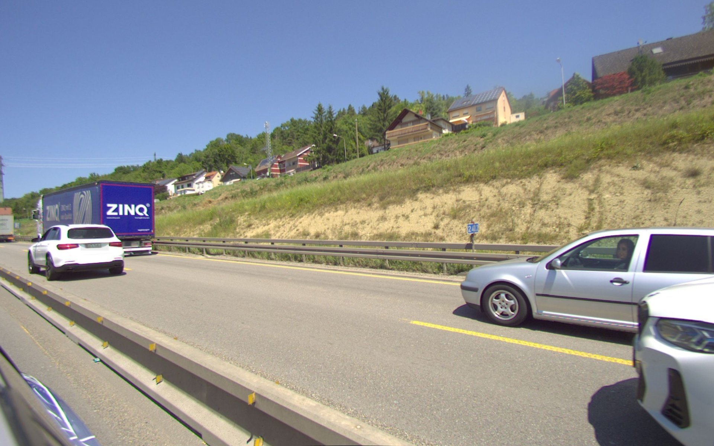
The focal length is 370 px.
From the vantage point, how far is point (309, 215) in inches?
904

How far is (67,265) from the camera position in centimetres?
974

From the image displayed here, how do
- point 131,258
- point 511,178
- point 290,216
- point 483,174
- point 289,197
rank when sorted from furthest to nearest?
1. point 289,197
2. point 290,216
3. point 483,174
4. point 511,178
5. point 131,258

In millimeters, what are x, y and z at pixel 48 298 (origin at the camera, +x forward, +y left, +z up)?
(6086, 4964, -1227)

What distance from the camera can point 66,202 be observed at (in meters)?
22.7

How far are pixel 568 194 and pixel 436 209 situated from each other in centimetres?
533

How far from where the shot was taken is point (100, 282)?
34.5 ft

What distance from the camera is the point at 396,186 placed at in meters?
20.7

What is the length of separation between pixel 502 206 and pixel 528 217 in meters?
1.23

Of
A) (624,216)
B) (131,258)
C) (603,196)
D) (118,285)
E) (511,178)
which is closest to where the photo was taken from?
(118,285)

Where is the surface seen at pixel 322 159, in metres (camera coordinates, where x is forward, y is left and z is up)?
(72.72, 5.59, 11.89)

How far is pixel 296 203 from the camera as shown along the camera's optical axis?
25.1m

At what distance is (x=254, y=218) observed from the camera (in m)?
26.8

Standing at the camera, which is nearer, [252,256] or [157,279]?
[157,279]

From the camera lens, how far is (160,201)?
1967 cm

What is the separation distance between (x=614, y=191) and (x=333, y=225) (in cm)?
1252

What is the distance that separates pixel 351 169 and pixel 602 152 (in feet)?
116

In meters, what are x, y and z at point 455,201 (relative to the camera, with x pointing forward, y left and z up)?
(17.02, -4.76, 0.92)

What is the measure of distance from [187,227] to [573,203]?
29.0m

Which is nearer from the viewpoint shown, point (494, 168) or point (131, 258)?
point (131, 258)

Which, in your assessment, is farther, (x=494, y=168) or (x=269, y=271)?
(x=494, y=168)

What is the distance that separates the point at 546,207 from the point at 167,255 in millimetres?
18935

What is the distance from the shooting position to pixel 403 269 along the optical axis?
11.3 metres
